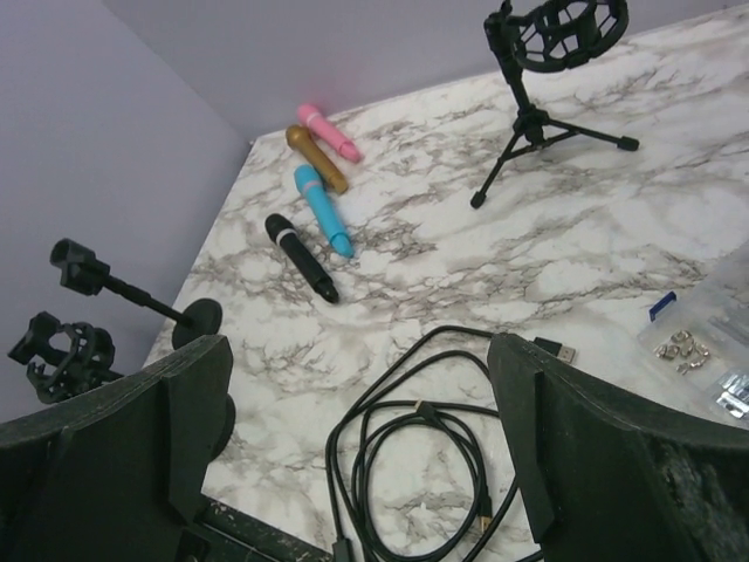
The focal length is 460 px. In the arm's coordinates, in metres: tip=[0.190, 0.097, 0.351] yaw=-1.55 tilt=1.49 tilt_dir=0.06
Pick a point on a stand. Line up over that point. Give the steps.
Stand: at (508, 35)
Where the gripper would land: (573, 501)
Gap right in the image: about 0.073 m, ignoring height (the point only appears left of the landing spot because of the viewpoint)
Gap up in the image: about 0.362 m
Image right, in the arm's axes = (cos(yaw), sin(yaw)) = (cos(-1.55), sin(-1.55)) = (0.021, -1.000)
Image up, in the arm's axes = (-sin(yaw), cos(yaw)) = (1.000, 0.021)
Move = gap right * image right + gap up * image up = 0.073 * (0.021, -1.000) + 0.362 * (1.000, 0.021) = (0.364, -0.065) m
Target = tip + move = (0.190, 0.097) + (0.364, -0.065) = (0.554, 0.032) m
Distance to move = sqrt(0.364^2 + (-0.065)^2) = 0.370 m
Lined up before moving (within 0.02 m)? 0.370 >= 0.02, so no
